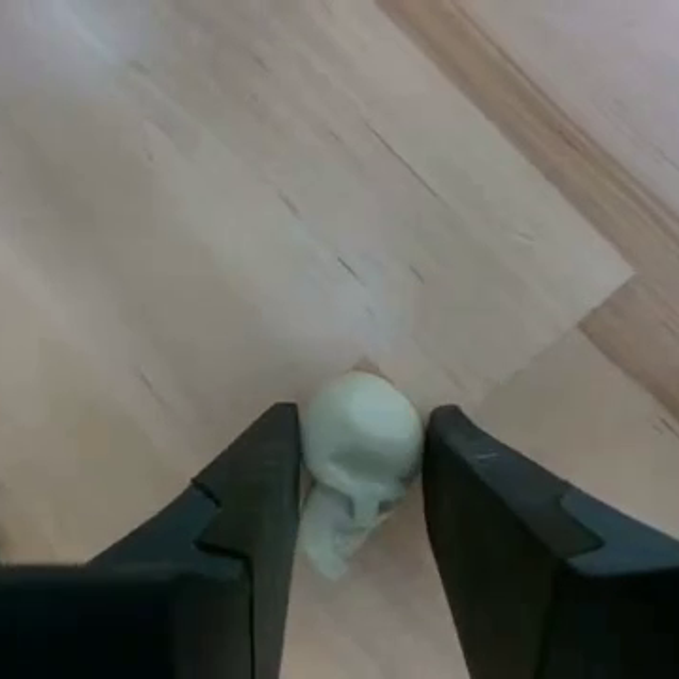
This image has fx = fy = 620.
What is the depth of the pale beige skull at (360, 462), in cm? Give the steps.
True size ≈ 3.2 cm
Opposite edges: (360, 548), (362, 372)
Apparent size = √((362 - 360)² + (548 - 372)²) = 176 px
Depth = focal length × true size / apparent size = 620 × 3.2 / 176 = 11.3 cm
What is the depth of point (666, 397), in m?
0.102
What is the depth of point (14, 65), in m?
0.124
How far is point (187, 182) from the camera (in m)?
0.117
